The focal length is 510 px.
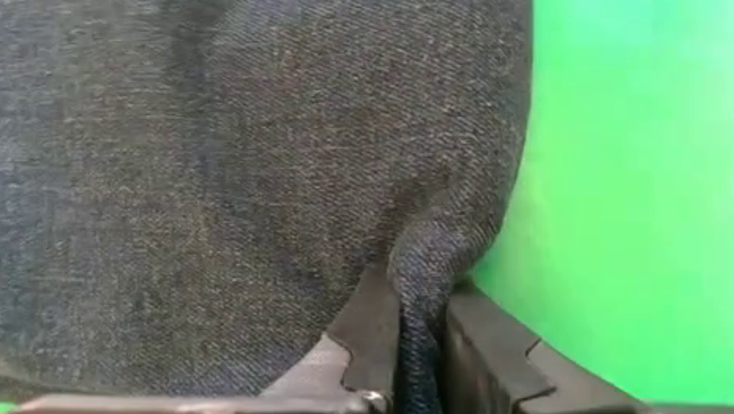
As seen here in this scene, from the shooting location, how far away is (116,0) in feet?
0.443

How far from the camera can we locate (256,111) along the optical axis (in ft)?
0.412

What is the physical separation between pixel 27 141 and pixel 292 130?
0.077 meters

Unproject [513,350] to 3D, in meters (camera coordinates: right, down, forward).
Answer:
(0.020, 0.019, 0.070)

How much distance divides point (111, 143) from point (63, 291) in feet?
0.131

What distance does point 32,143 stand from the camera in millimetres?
136

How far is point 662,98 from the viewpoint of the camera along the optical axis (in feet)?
0.363

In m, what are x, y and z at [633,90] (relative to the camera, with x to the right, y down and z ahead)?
(0.058, -0.025, 0.112)

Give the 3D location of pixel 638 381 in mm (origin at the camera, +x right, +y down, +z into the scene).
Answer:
(54, 35, 102)

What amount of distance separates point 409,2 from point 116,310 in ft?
0.333

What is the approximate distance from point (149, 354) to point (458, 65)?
9.8 cm

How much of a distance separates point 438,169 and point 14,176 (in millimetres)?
115

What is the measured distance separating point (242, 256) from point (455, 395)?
6.2 cm

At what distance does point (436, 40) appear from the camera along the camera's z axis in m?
0.113

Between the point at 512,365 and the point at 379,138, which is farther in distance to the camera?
the point at 379,138

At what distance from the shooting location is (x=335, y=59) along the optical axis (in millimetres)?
120

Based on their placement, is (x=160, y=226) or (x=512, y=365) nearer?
(x=512, y=365)

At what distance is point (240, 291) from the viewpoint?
0.118 m

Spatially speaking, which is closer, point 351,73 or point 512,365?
point 512,365

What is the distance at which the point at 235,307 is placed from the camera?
11.8 centimetres

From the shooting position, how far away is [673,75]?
4.37 inches
